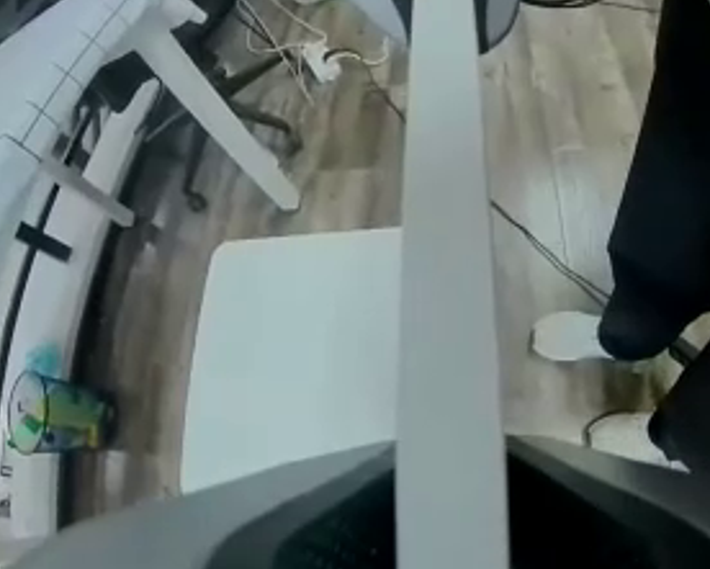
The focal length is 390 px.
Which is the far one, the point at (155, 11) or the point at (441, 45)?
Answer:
The farther one is the point at (155, 11).
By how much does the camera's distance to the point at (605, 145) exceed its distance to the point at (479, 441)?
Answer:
Around 83.2 cm, I think.
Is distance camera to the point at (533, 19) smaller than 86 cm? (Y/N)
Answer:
N.
